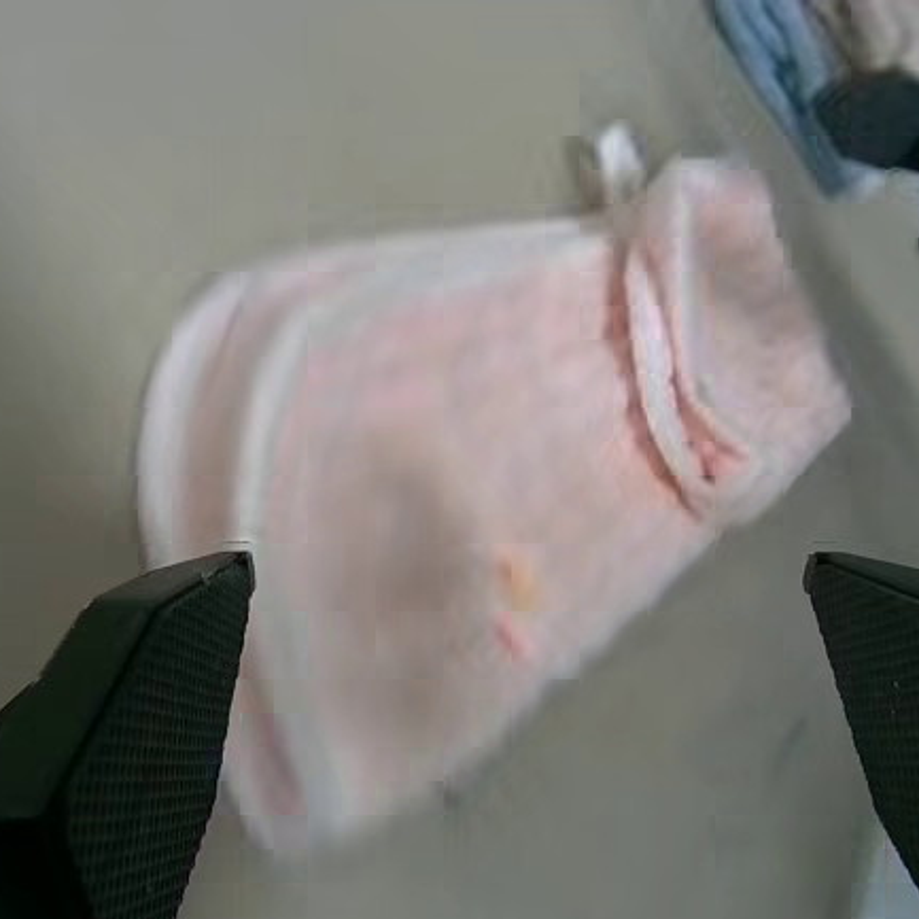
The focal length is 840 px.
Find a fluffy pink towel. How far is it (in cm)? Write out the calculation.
Location: (470, 440)
Endpoints: (415, 237), (566, 675)
Size in pixels = sqrt((566 - 415)**2 + (675 - 237)**2) = 463 px
Real size ~ 12.3 cm
Distance from the camera = focal length * real size / size in pixels = 840 * 12.3 / 463 = 22.3 cm
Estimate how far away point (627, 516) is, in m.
0.244
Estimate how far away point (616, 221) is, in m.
0.291
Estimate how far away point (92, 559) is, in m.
0.143
